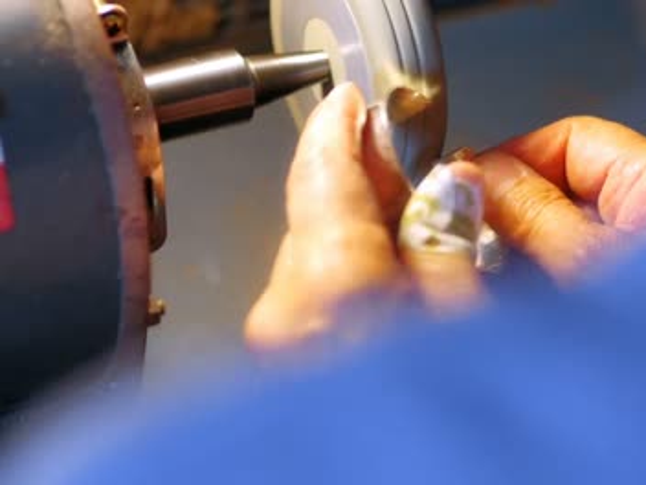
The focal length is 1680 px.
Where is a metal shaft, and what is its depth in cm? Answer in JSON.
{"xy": [226, 87], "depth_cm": 61.1}
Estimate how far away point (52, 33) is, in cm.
52.9
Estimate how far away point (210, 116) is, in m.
0.615
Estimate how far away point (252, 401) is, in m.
0.455
